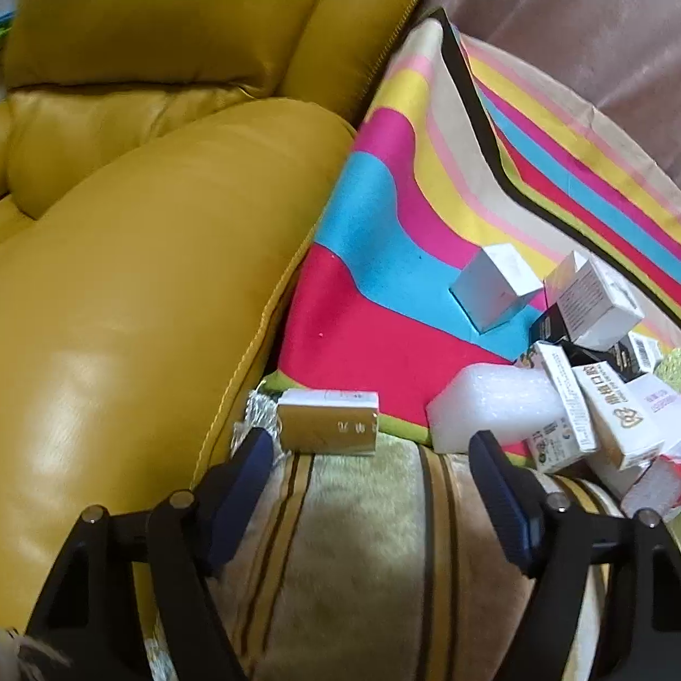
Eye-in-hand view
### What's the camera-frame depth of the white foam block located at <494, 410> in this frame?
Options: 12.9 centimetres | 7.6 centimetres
12.9 centimetres

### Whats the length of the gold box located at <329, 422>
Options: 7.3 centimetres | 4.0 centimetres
4.0 centimetres

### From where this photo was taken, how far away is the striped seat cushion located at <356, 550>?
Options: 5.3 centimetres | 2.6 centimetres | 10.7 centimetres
10.7 centimetres

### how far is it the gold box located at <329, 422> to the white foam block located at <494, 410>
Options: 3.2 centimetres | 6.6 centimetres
6.6 centimetres

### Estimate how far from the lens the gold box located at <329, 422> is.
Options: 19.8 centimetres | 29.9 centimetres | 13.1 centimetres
13.1 centimetres

